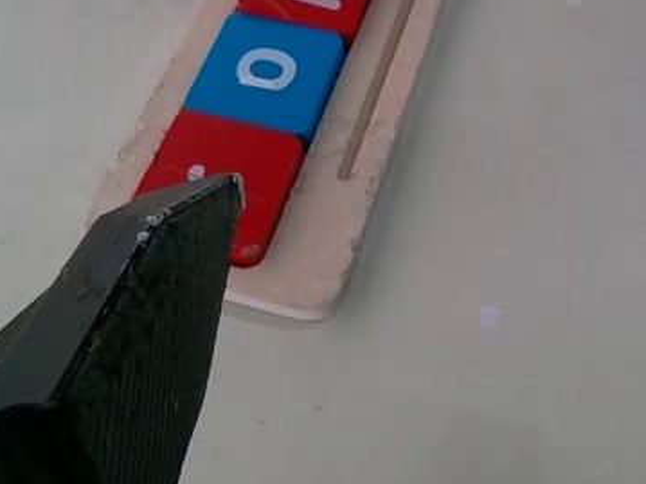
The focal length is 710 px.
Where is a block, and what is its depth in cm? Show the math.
Position in the image: (269, 72)
Endpoints: (207, 57), (330, 90)
Size in pixels = sqrt((330 - 207)^2 + (90 - 57)^2) = 127 px
Actual size: about 3.3 cm
Distance from the camera = focal length * actual size / size in pixels = 710 * 3.3 / 127 = 18.4 cm
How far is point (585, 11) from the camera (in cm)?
21.0
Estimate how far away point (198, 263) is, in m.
0.086
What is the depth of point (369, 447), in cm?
14.7
